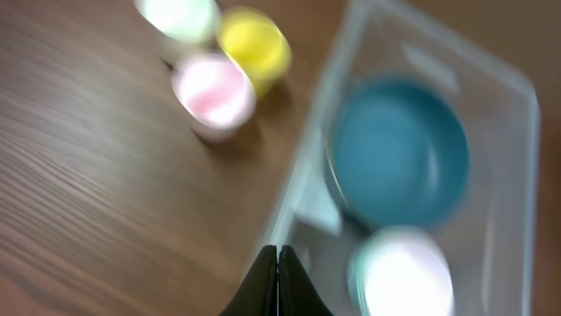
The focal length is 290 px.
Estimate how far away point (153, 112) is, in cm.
35.4
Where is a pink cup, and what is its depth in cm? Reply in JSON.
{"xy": [213, 89], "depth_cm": 34.9}
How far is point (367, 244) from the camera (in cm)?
39.3
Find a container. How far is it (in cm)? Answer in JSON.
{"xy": [184, 20], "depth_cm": 31.7}
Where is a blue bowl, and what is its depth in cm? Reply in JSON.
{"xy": [398, 153], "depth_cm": 40.7}
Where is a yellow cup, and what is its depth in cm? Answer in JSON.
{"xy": [252, 40], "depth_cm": 36.0}
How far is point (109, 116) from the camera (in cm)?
33.8
